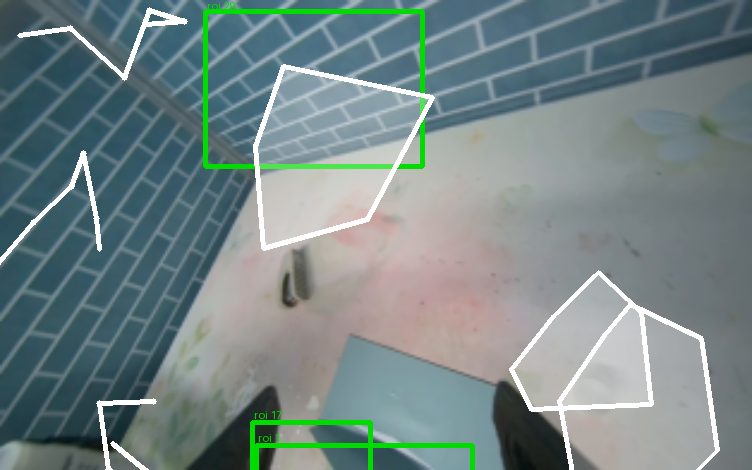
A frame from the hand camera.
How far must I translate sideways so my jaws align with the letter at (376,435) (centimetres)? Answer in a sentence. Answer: The left-right offset of the letter at (376,435) with respect to the end effector is 0.5 centimetres to the left.
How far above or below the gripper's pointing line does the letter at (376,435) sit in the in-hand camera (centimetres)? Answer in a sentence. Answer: In the gripper frame, the vertical correction needed to align with the letter at (376,435) is 23.4 centimetres down.
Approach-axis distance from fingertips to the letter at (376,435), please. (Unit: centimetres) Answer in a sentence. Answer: The forward distance from the fingertips along the approach axis to the letter at (376,435) is 12.1 centimetres.
